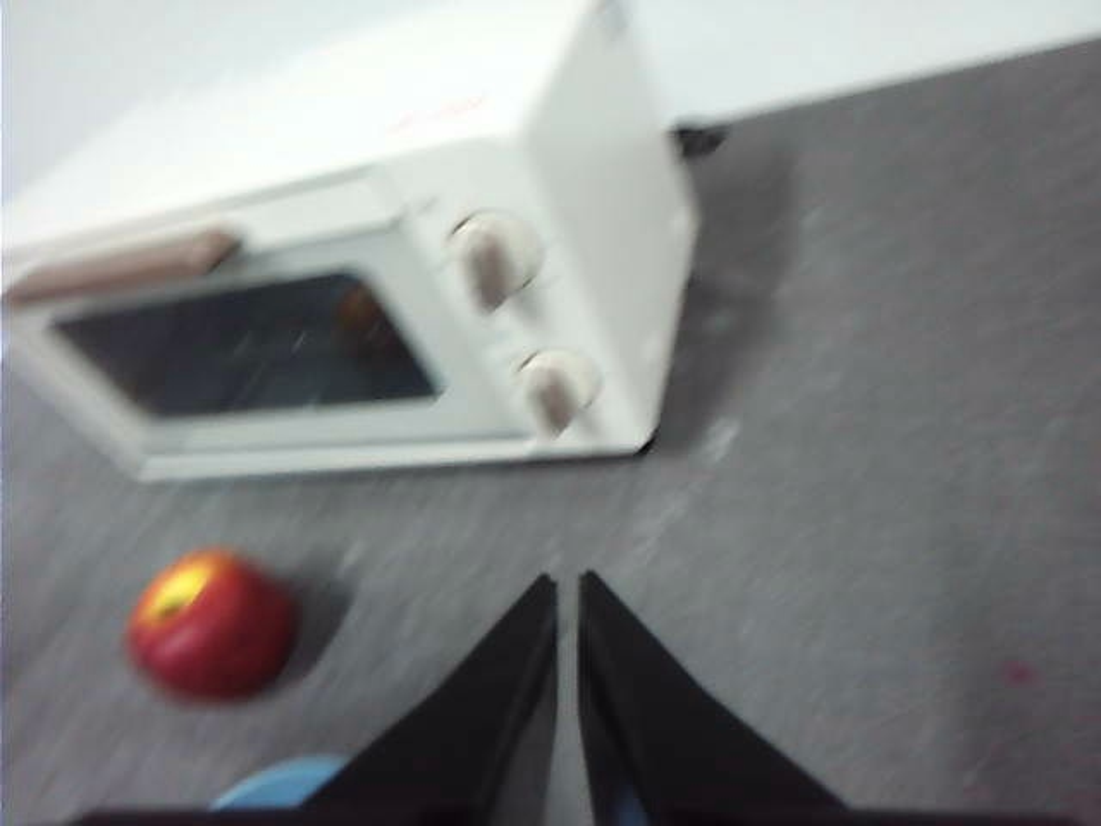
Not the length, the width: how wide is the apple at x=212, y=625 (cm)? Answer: 7.5 cm
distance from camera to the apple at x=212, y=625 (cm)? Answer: 35.8 cm
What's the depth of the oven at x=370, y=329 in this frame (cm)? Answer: 37.7 cm
